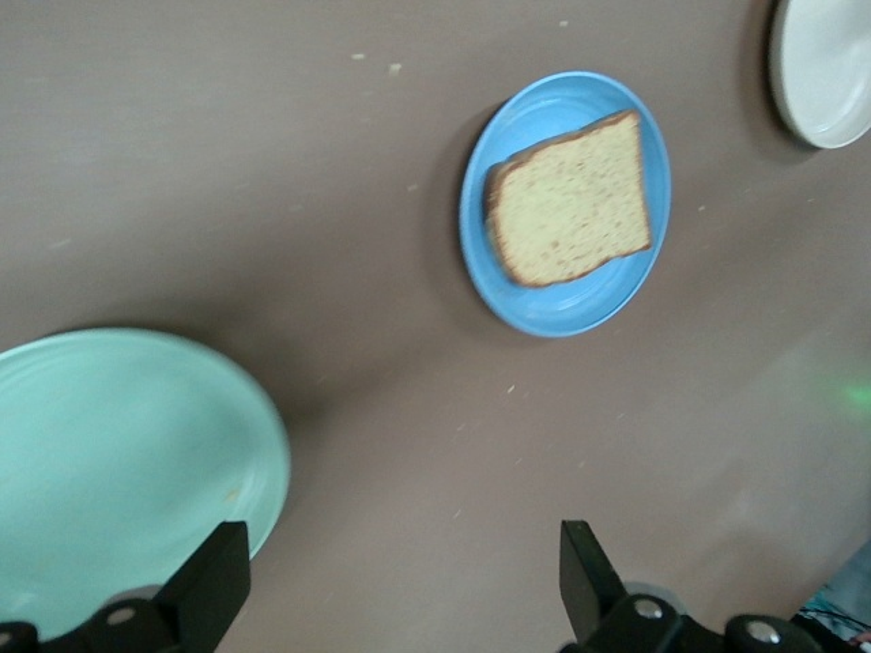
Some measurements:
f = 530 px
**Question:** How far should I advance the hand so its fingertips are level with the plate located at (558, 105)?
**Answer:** 26 centimeters

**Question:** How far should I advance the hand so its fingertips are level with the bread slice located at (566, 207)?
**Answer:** 26 centimeters

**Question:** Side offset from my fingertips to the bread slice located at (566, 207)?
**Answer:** Right by 11 centimeters

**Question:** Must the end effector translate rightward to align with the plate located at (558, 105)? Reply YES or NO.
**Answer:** YES

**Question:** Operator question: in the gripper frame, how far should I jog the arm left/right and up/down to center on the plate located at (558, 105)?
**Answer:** Right by 10 centimeters, then up by 21 centimeters

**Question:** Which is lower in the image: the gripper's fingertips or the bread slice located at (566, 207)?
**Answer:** The gripper's fingertips

